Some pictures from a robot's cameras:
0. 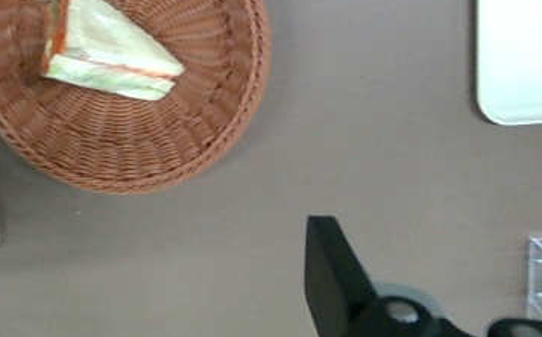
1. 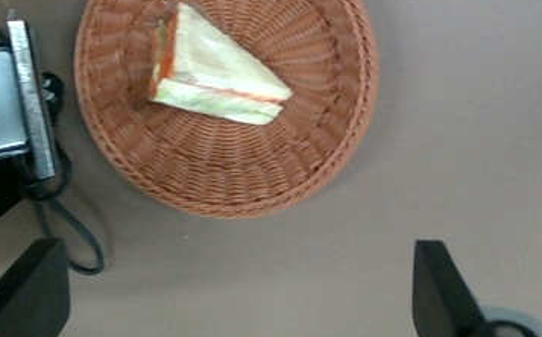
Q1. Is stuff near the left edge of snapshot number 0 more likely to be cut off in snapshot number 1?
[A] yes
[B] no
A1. B

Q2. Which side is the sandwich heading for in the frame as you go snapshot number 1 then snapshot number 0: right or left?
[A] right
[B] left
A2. B

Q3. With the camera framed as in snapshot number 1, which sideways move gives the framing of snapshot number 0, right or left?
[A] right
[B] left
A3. A

